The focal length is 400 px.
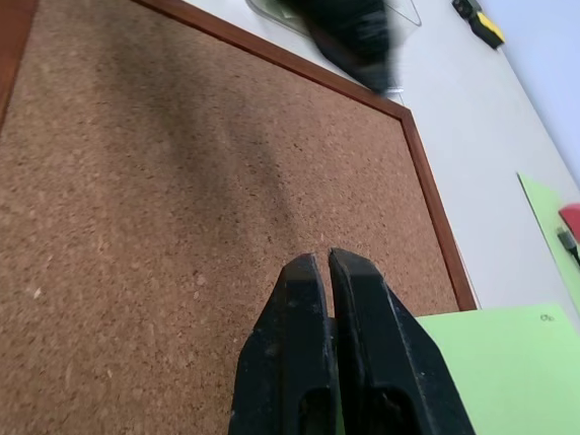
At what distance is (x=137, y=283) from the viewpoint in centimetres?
14.9

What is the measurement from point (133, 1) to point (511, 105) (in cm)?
55.8

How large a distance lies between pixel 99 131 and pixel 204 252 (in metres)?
0.069

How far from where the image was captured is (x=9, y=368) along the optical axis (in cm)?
11.5

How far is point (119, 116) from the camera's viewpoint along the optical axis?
0.178 meters

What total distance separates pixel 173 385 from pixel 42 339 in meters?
0.046

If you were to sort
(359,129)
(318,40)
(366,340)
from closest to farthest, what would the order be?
1. (366,340)
2. (318,40)
3. (359,129)

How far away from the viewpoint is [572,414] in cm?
11.6

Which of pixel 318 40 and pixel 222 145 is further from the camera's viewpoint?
pixel 222 145

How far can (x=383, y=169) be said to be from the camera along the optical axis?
0.286 meters

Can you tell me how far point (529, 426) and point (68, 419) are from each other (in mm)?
133

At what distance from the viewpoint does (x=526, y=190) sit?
1.539ft

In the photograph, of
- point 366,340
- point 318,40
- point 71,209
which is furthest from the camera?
point 71,209

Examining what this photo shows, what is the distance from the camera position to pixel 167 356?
5.61 inches

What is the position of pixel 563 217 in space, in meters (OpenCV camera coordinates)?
(0.338, 0.000, 0.494)

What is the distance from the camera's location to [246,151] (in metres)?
0.215

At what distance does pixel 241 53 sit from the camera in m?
0.254

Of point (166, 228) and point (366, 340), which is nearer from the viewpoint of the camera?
point (366, 340)

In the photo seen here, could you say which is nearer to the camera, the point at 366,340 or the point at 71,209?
the point at 366,340

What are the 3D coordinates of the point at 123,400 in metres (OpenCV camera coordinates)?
(-0.055, 0.060, 0.128)

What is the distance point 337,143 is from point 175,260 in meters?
0.147

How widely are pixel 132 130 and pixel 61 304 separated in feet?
0.275

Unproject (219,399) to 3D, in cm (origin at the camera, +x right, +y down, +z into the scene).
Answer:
(-2.6, 6.7, 14.6)
